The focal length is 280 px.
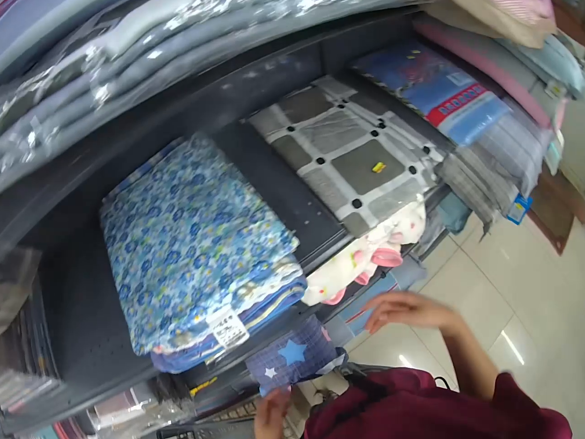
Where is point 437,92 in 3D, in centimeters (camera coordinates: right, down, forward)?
(32.8, -27.3, 50.6)

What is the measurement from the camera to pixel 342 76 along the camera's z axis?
0.58 meters

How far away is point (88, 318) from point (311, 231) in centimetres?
43.6

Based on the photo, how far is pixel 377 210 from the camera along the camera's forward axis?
1.355 ft

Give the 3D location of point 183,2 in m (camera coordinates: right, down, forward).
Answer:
(-0.033, -0.072, 0.066)

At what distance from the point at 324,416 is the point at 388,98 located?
0.69m

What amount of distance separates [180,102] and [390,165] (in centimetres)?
39.6

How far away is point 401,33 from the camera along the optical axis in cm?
61.8

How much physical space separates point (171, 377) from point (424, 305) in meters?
0.60

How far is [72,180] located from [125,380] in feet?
1.30

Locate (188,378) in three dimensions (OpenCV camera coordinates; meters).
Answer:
(-0.255, 0.414, 0.593)

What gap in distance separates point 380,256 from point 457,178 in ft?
1.20

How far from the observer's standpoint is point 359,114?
1.680 ft

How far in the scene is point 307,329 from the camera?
0.82m

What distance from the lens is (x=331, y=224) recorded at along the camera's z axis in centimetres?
42.2

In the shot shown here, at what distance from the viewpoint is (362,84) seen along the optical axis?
1.846 ft

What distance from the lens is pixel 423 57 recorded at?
56.5cm

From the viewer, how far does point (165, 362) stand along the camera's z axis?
302mm
